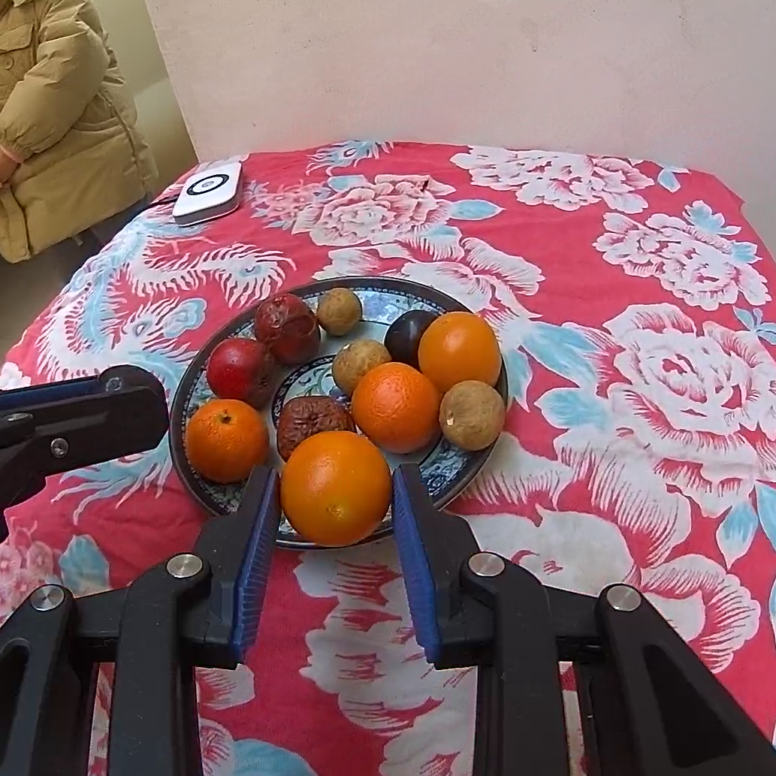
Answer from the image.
1. Which way, right or left, should the child be shifted to be centred horizontally in the image?
Right
2. in the picture, is the child down or up relative to the brown round fruit at column 472, row 409?
Up
3. The child is fixed. To meet it, should the patterned plate at column 448, row 466 go farther from the camera or closer to the camera? Reply with one of those two words.
Farther
